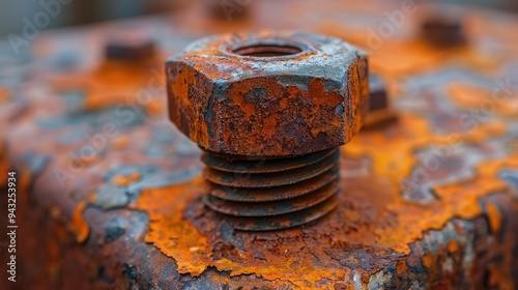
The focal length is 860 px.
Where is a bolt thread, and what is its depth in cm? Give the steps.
Pixel: (271, 189)
Opposite edges: (208, 191), (338, 186)
Size in pixels = √((338 - 208)² + (191 - 186)²) = 130 px
Physical size ≈ 2.2 cm
Distance = focal length × physical size / size in pixels = 860 × 2.2 / 130 = 14.6 cm
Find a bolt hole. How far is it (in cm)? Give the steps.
Pixel: (266, 51)
Opposite edges: (232, 51), (301, 50)
Size in pixels = √((301 - 232)² + (51 - 50)²) = 69 px
Physical size ≈ 1.2 cm
Distance = focal length × physical size / size in pixels = 860 × 1.2 / 69 = 15.0 cm
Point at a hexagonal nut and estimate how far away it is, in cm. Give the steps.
Pixel: (267, 92)
Opposite edges: (168, 92), (367, 92)
Size in pixels = 367 - 168 = 199 px
Physical size ≈ 3.2 cm
Distance = focal length × physical size / size in pixels = 860 × 3.2 / 199 = 13.8 cm
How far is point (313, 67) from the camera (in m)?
0.137
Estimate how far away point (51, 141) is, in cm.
18.9
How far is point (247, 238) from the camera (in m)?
0.147
